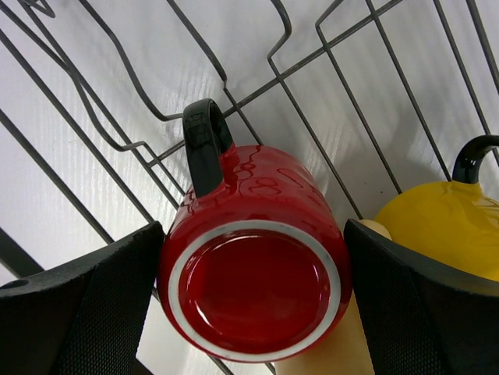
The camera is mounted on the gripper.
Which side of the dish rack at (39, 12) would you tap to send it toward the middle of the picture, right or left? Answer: left
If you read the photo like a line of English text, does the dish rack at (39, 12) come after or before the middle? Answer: before
